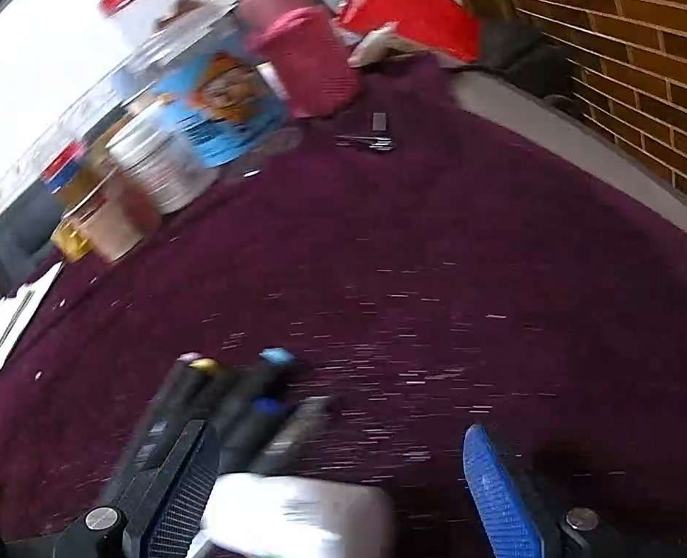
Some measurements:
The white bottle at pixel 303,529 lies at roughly 0.117 m from the camera.
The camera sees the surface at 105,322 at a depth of 0.368 m.
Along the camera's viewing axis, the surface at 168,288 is 0.345 m out.
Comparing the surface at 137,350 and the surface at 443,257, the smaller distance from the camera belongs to the surface at 443,257.
